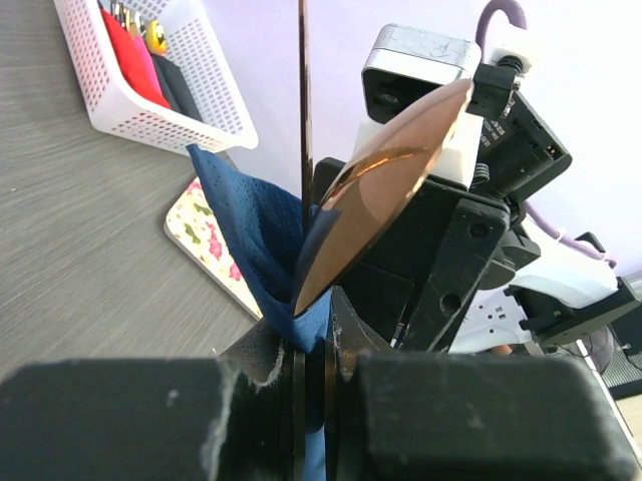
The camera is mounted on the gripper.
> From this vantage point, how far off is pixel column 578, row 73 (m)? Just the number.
0.644
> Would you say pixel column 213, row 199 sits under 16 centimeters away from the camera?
Yes
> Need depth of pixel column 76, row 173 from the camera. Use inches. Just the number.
17.9
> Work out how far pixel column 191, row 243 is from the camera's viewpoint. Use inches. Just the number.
22.0
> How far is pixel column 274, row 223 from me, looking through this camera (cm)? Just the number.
11.0
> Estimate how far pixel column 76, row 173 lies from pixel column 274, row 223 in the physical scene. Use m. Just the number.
0.445
